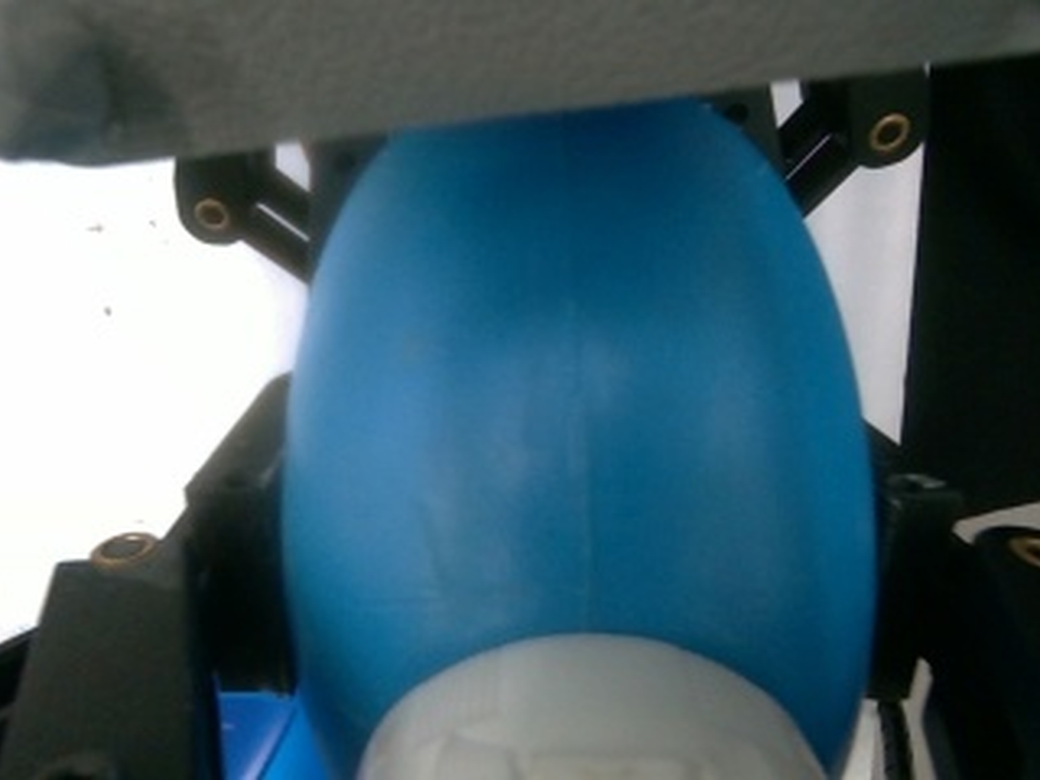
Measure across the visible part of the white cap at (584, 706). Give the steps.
Real span ≈ 3.3 cm
Opposite edges: (394, 706), (778, 706)
Apparent span = 778 - 394 = 384 px
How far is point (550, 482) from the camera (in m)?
0.064
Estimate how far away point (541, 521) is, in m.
0.064
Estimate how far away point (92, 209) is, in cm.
26.2
